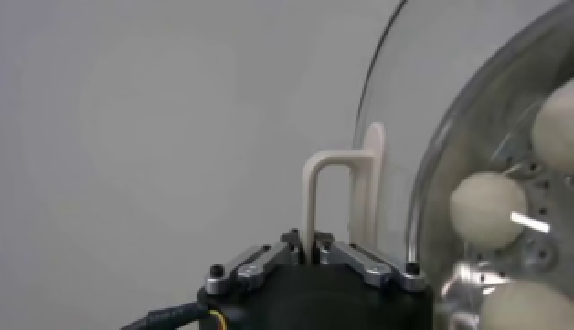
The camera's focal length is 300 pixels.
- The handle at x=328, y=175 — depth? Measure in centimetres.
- 54.7 centimeters
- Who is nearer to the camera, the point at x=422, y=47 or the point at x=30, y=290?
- The point at x=422, y=47
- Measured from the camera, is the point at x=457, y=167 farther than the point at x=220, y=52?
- No
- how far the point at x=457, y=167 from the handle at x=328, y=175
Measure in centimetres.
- 25.1 centimeters
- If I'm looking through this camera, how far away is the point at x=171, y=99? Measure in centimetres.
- 51.5 centimeters
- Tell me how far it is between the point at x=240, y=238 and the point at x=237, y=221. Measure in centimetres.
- 3.8 centimeters
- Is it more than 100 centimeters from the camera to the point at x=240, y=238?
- No
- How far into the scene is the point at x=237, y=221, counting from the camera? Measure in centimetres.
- 56.9 centimeters
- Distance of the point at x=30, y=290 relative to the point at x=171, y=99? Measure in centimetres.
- 51.3 centimeters
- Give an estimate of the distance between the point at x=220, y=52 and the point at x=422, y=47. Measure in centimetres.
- 34.3 centimeters
